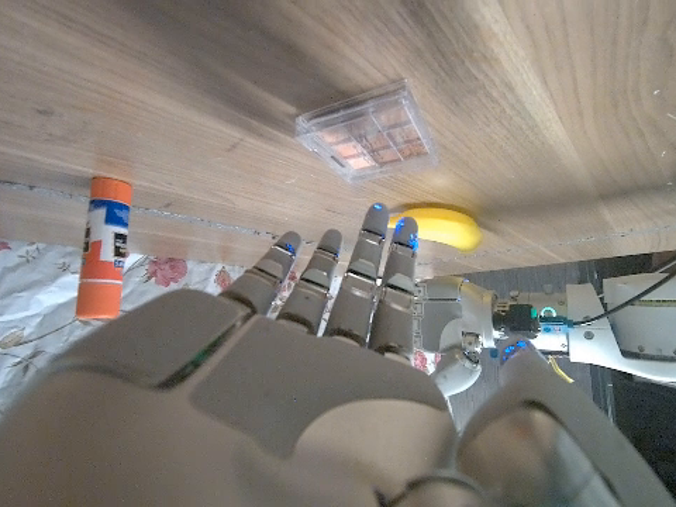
> Give me the depth of the spot at [445, 379]. I need it in meters.
0.348 m
> Range to the palette seen at [362, 131]? I need it in meters.
0.186 m
> Which is farther from the spot the photo was taken from, the spot at [521, 180] or the spot at [83, 228]?
the spot at [83, 228]
> checking depth order, the spot at [517, 141] or the spot at [399, 45] nearer the camera?
the spot at [399, 45]
> What is the distance between the camera and the spot at [9, 355]? I need it in meters.
0.471 m
